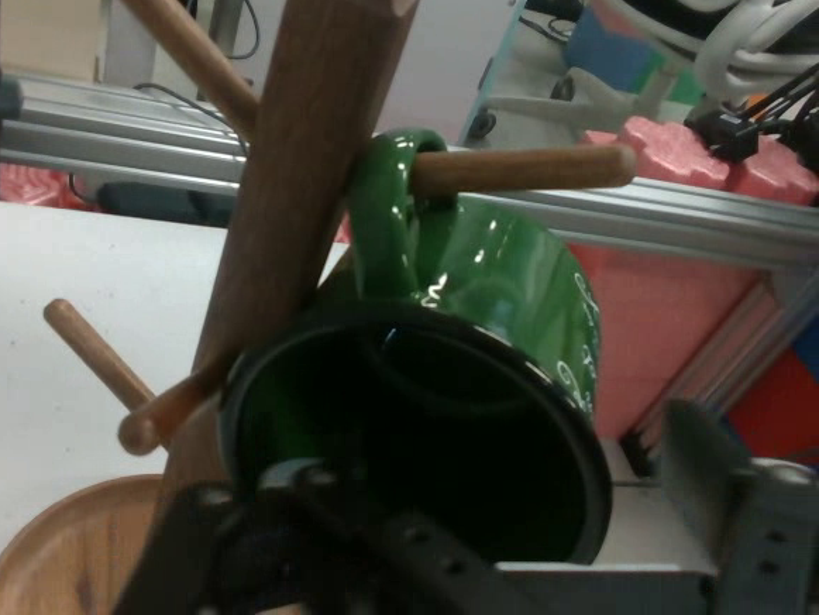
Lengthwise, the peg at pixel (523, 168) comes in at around 5 cm.
